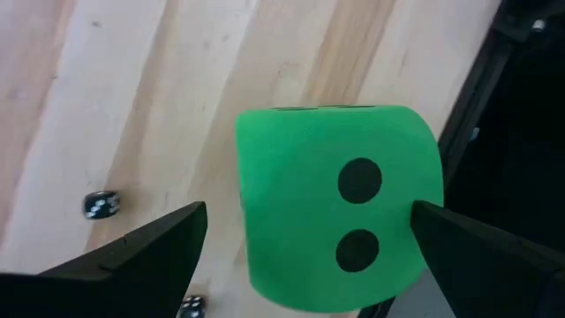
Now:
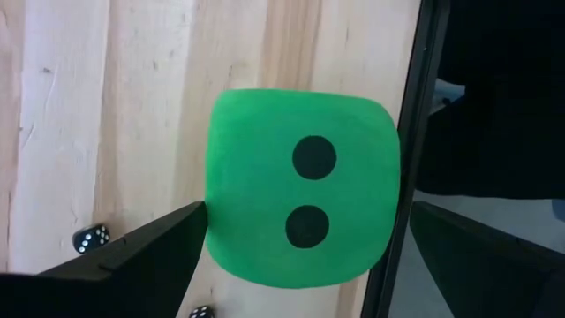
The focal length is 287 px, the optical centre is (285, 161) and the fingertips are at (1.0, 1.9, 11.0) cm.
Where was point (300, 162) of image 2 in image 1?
[346, 185]
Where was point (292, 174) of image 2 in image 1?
[337, 198]
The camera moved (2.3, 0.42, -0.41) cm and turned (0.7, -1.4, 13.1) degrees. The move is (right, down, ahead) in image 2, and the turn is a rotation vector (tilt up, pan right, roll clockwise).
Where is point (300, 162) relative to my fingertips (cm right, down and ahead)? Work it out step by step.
In image 1: (346, 185)
Lens distortion: small
Corrected for the turn = (346, 185) rotated by (-0.7, 1.4, -13.1) degrees = (358, 173)
Shift in x = 358 − 300 = 58 px
Pixels from centre = 358 − 285 = 73 px
Depth = (focal length × move right − pixels from centre × move ahead) / shift = (287 × 2.3 − 73 × (-0.41)) / 58 = (660.1 − (-29.93)) / 58 = 690.03 / 58 = 11.9 cm
Right of the camera = (x − centre x) × depth / focal length = (300 − 285) × 11.9 / 287 = 0.6 cm
Down from the camera = (y − centre y) × depth / focal length = (162 − 161) × 11.9 / 287 = 0.0 cm
Offset = (right, down, depth) − fingertips = (0.6, 0.0, 11.9) − (1.0, 1.9, 11.0) = (-0.4, -1.9, 0.9) cm
Would closing now pinch that exact spot? no
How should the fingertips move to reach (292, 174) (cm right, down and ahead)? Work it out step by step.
In image 1: (337, 198)
Lens distortion: small
Corrected for the turn = (337, 198) rotated by (-0.7, 1.4, -13.1) degrees = (352, 188)
Shift in x = 352 − 292 = 60 px
Pixels from centre = 352 − 285 = 67 px
Depth = (focal length × move right − pixels from centre × move ahead) / shift = (287 × 2.3 − 67 × (-0.41)) / 60 = (660.1 − (-27.47)) / 60 = 687.57 / 60 = 11.5 cm
Right of the camera = (x − centre x) × depth / focal length = (292 − 285) × 11.5 / 287 = 0.3 cm
Down from the camera = (y − centre y) × depth / focal length = (174 − 161) × 11.5 / 287 = 0.5 cm
Offset = (right, down, depth) − fingertips = (0.3, 0.5, 11.5) − (1.0, 1.9, 11.0) = (-0.7, -1.4, 0.5) cm
Would closing now pinch that exact spot? maybe
